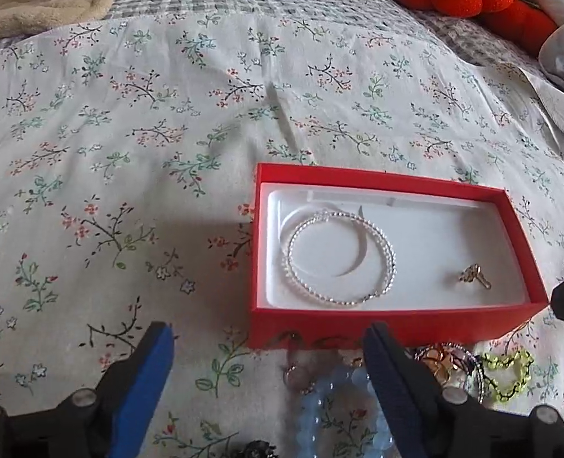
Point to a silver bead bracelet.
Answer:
[339, 257]

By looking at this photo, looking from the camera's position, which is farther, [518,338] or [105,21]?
[105,21]

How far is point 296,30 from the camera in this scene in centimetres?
38.2

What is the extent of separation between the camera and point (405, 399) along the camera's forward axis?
0.249 ft

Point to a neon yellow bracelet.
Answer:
(507,373)

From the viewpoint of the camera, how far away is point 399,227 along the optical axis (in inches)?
8.24

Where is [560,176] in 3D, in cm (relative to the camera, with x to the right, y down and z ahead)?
(36.3, -7.1, 34.0)

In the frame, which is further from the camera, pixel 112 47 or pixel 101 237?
pixel 112 47

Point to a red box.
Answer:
[394,328]

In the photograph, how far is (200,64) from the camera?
348mm

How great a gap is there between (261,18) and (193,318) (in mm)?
367

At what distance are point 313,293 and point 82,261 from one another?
15.2cm

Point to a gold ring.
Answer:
(474,276)

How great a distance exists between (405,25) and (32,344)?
2.095 ft

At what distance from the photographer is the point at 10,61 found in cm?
30.4

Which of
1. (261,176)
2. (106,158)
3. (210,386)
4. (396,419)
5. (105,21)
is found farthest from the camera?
(105,21)

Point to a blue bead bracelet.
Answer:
(341,441)

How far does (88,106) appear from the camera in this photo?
1.052 ft

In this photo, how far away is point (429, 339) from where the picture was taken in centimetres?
18.6

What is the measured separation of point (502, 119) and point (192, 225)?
44.8 cm

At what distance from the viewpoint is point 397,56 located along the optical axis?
403 mm

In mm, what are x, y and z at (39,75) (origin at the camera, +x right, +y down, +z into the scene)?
(-294, -192, 318)
